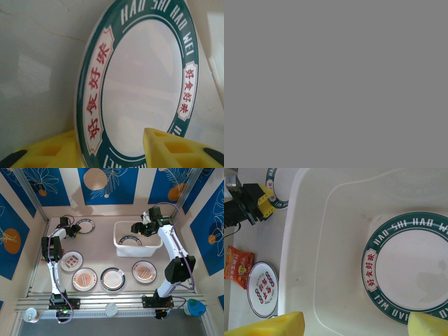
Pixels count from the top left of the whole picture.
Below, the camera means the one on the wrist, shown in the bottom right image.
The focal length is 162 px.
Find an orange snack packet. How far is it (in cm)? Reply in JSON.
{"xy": [239, 266], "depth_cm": 54.7}
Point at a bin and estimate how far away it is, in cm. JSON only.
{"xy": [306, 246], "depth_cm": 21.5}
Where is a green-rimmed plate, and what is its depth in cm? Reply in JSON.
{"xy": [420, 266], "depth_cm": 27.1}
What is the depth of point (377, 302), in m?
0.29
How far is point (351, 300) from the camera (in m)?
0.31
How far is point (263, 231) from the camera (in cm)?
53.7
